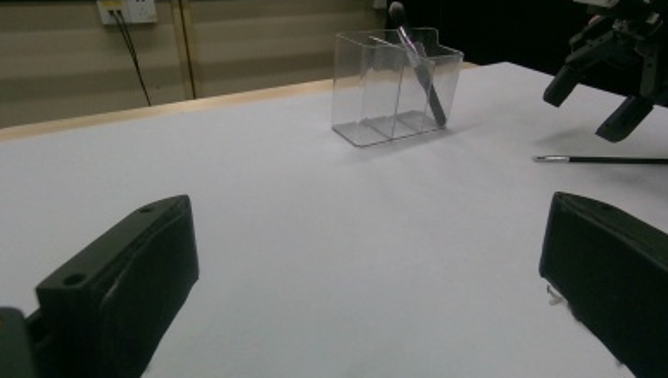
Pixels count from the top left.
1. So which is further, the point at column 232, row 142 or the point at column 473, row 259?
The point at column 232, row 142
2. What's the distance from my viewpoint to the point at column 363, row 182?
Around 32.6 cm
3. Tell me the distance between the camera and the point at column 154, row 277.
Around 6.8 cm
4. is the point at column 408, row 239 closer than 55 cm to the camera
Yes
5. Assess if the point at column 516, row 370 is at a larger distance from the camera than the point at column 494, row 76.
No
6. Taking depth into account, what's the distance between the point at column 408, row 239 and the point at column 516, row 370?
Around 10.4 cm
